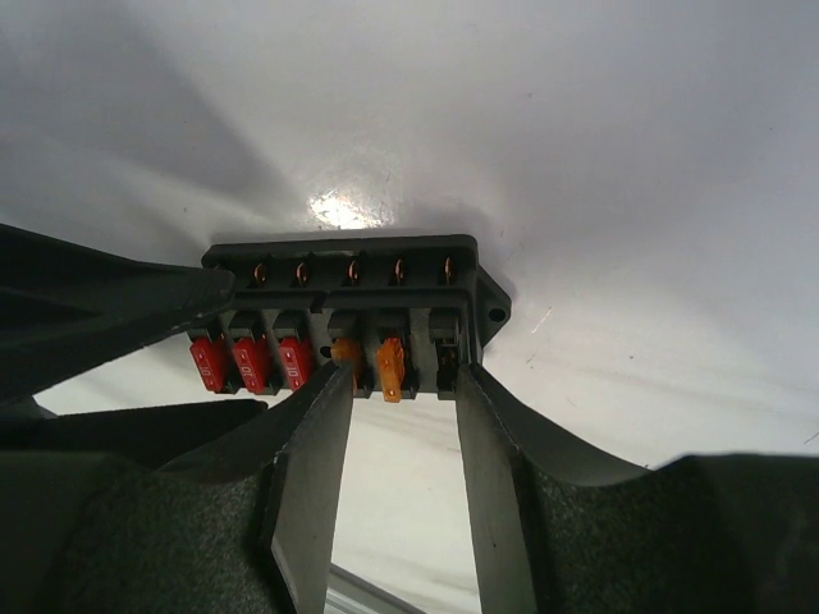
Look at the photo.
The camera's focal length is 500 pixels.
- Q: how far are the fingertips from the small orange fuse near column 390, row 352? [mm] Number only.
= 7
